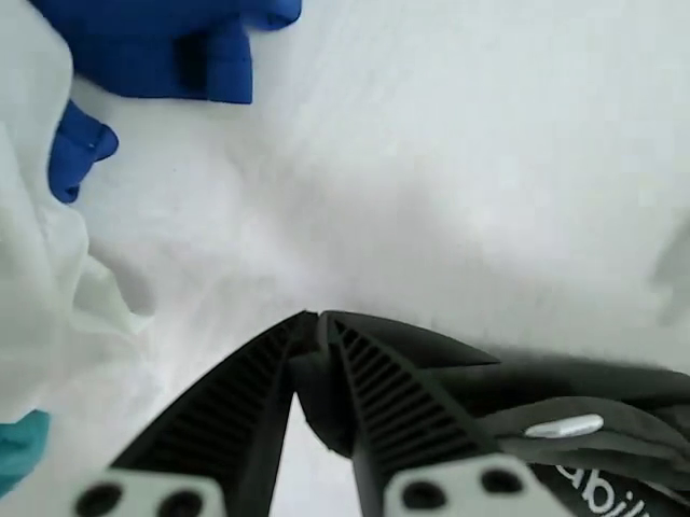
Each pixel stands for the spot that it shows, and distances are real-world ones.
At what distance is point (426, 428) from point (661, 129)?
148 millimetres

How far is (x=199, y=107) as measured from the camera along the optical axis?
162mm

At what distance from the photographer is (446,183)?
17.4 centimetres

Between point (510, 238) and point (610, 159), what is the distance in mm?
44

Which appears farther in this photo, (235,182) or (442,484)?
(235,182)

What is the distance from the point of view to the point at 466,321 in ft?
0.633

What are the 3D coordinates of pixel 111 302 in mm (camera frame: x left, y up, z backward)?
(83, -15, -173)

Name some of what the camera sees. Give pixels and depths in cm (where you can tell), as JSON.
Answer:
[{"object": "blue cloth", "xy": [161, 44], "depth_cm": 14.2}, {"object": "black shirt", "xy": [560, 399]}, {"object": "loose white garment", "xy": [44, 268], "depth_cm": 14.4}]

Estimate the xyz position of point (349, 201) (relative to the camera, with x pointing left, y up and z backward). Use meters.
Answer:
(-0.002, 0.021, -0.175)

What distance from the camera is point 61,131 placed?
133 millimetres

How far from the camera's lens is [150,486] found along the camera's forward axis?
0.073 metres

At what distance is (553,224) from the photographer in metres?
0.181

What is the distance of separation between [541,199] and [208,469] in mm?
146

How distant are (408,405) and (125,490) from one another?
0.050 meters

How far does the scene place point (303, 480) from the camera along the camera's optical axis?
214mm

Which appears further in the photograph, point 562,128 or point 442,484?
point 562,128

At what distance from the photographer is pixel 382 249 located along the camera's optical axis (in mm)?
182

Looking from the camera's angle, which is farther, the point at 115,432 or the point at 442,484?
the point at 115,432
